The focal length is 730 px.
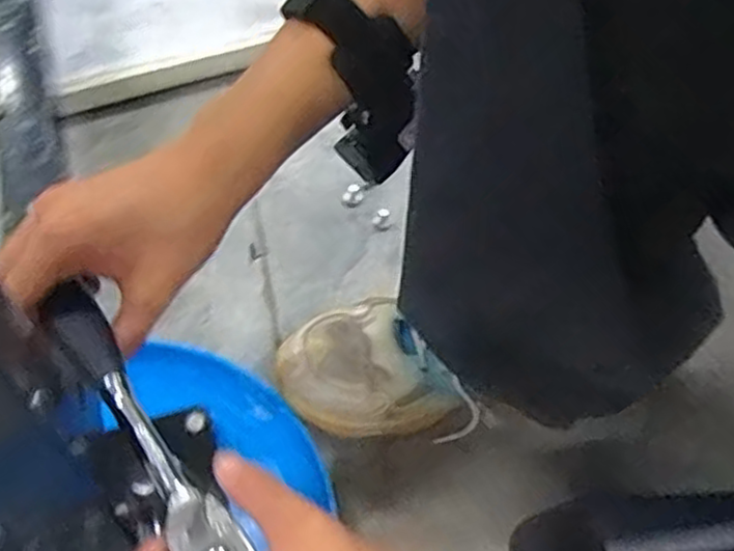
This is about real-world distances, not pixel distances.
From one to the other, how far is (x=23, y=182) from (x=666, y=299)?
40.2 cm

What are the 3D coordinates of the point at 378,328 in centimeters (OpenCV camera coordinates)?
(0.7, 3.7, 51.1)

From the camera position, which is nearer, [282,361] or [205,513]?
[205,513]

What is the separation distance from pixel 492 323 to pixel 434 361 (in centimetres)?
11.8

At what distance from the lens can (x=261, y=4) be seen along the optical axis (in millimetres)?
784

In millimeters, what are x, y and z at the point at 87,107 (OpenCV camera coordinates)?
(-268, -161, 679)

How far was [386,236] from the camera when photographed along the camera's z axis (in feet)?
2.053

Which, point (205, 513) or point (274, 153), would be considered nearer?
point (205, 513)

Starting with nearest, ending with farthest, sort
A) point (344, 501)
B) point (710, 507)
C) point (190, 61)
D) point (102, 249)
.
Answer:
1. point (710, 507)
2. point (102, 249)
3. point (344, 501)
4. point (190, 61)

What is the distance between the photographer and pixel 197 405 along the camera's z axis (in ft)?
1.681

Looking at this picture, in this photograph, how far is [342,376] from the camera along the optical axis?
0.489 metres

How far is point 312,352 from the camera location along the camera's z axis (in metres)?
0.495

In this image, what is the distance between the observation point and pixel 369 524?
0.486 meters

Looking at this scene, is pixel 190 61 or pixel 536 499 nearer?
pixel 536 499

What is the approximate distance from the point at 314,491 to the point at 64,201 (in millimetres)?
263

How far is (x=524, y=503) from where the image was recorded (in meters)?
0.504

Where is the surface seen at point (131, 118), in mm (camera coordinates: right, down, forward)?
(-232, -154, 699)

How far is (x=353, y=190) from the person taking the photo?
64.7cm

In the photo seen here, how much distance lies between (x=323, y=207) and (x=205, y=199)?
0.304m

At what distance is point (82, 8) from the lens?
76.1 centimetres

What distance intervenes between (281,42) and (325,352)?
8.70 inches

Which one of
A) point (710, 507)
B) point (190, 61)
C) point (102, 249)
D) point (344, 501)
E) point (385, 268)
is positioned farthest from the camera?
point (190, 61)
